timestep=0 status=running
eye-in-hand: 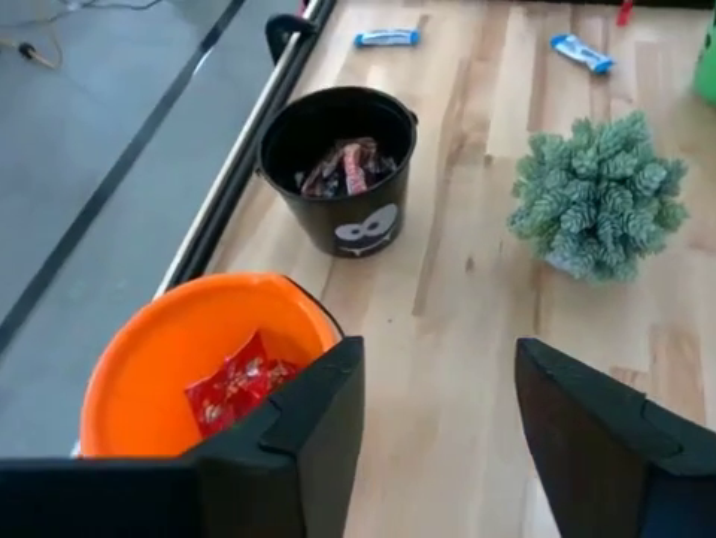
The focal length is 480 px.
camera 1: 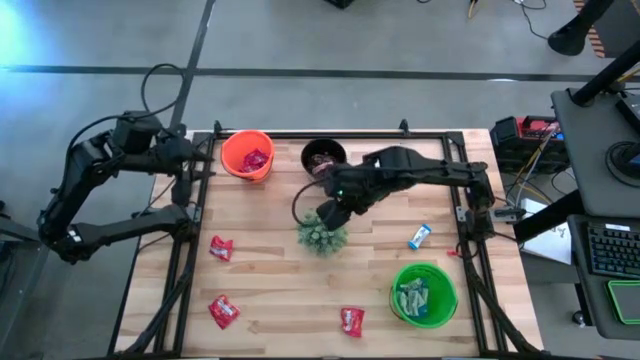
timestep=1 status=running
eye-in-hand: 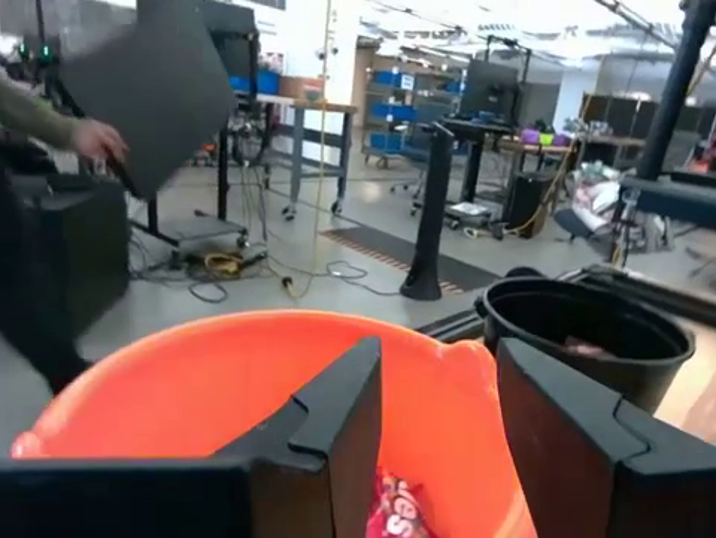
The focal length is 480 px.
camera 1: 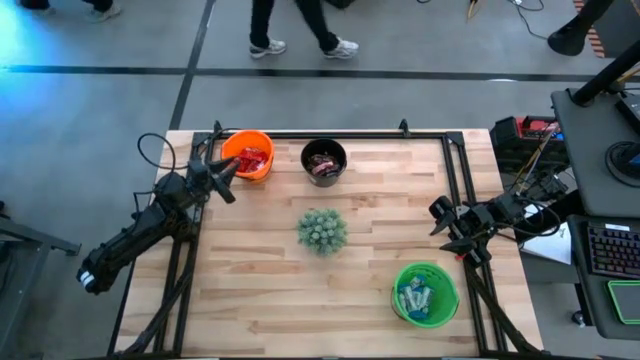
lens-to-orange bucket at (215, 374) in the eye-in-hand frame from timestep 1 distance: 23 cm
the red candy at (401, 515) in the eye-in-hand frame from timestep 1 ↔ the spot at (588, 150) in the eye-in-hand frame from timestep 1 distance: 551 cm
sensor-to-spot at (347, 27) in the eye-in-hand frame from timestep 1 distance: 469 cm
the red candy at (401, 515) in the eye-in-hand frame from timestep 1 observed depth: 21 cm
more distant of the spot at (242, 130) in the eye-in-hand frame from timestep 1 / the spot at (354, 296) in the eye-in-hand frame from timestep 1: the spot at (242, 130) in the eye-in-hand frame from timestep 1
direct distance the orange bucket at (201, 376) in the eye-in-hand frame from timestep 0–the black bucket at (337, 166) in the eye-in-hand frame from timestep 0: 24 cm
